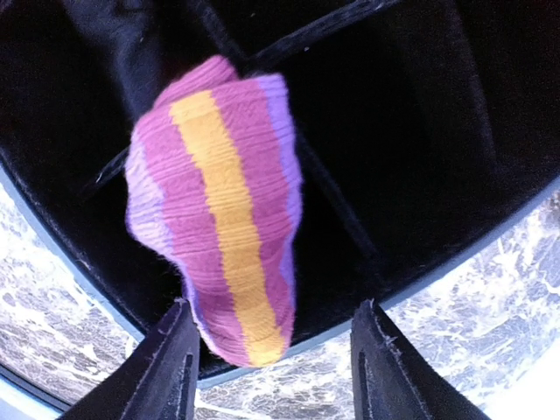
Input: The spot at 231,148 or the spot at 348,362: which one is nearer the camera?
Output: the spot at 231,148
Input: depth of the spot at 132,42
[m]
Output: 0.096 m
Input: Tell me how far into the scene the spot at 389,226 sits, measured from the camera. [m]
Output: 0.110 m
Input: depth of the spot at 440,197
[m]
Output: 0.105 m
Input: Say the depth of the spot at 313,356. [m]
Output: 0.208 m
